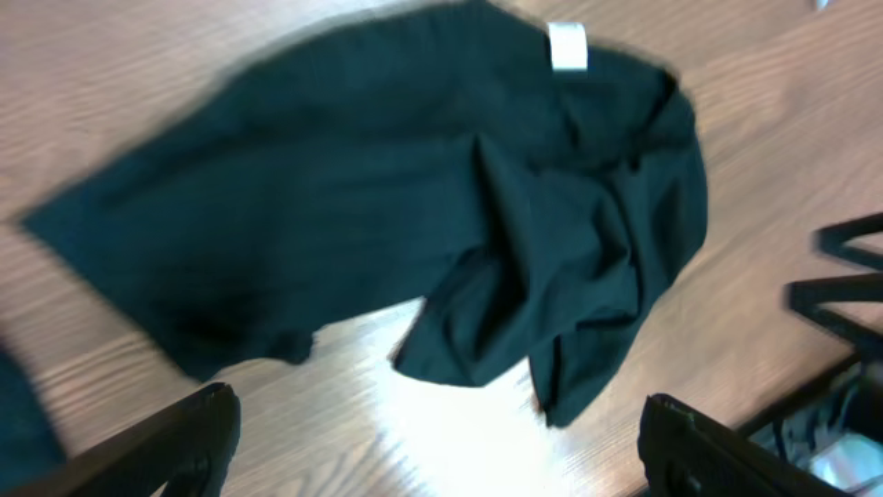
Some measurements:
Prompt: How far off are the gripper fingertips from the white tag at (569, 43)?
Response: The white tag at (569, 43) is 31.3 centimeters away.

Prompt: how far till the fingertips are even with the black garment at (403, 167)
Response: 22.1 centimeters forward.

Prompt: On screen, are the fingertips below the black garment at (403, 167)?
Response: Yes.

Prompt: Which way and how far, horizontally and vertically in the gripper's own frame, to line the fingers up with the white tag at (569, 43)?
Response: In the tool frame, pointing the fingers straight at the white tag at (569, 43) calls for a shift of 9.3 centimeters to the right and 6.4 centimeters up.

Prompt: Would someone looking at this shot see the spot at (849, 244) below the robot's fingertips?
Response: No.

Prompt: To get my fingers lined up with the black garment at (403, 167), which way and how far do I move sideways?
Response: For the black garment at (403, 167): 2.6 centimeters to the left.

